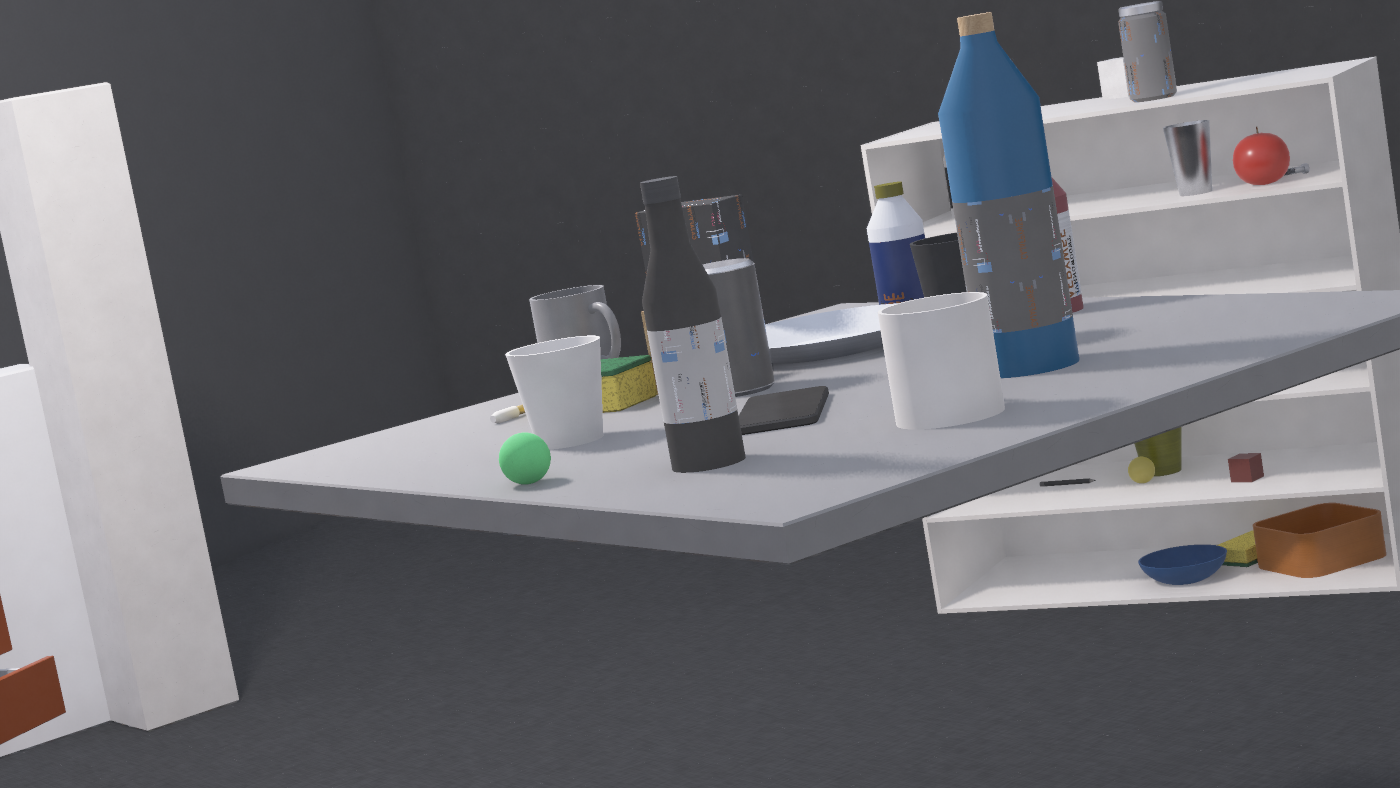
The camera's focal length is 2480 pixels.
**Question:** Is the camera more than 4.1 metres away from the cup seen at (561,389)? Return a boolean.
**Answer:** False

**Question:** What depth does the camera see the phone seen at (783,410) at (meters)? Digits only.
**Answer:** 2.14

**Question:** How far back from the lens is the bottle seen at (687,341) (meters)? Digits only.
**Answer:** 1.95

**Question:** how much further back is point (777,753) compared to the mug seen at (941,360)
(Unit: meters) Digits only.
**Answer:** 1.45

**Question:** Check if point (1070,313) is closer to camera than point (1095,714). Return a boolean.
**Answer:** True

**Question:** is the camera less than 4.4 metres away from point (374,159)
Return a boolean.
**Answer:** False

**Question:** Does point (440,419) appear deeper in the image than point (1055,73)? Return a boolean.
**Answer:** False

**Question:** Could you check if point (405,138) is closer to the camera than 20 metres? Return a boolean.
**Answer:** True

